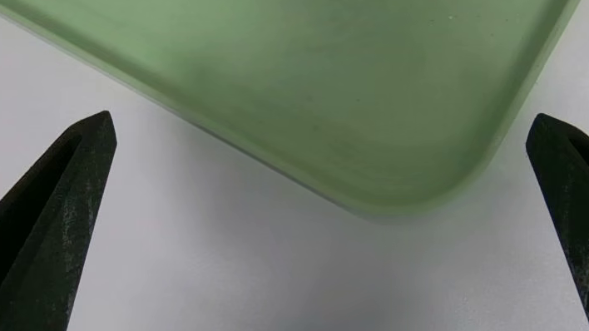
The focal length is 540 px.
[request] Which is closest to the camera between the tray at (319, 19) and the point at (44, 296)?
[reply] the point at (44, 296)
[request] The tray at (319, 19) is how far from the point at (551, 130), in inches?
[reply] approximately 4.0 inches
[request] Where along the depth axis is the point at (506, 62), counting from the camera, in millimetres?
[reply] approximately 178 millimetres
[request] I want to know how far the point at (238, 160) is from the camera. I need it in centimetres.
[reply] approximately 19.7 centimetres
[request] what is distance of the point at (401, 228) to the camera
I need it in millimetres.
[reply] approximately 185 millimetres
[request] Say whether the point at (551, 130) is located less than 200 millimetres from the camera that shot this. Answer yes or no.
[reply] yes
